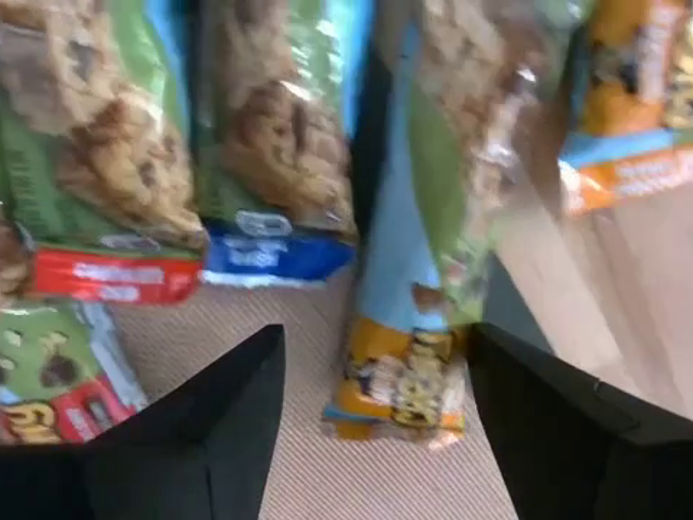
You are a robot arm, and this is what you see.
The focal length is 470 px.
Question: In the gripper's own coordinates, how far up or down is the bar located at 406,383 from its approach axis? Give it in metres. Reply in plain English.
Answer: Aligning the fingers with the bar located at 406,383, as seen in the wrist camera, takes a vertical move of 0.011 meters down.

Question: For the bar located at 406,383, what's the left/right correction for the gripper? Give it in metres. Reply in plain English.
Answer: The lateral offset of the bar located at 406,383 from the gripper fingertips is 0.007 meters right.

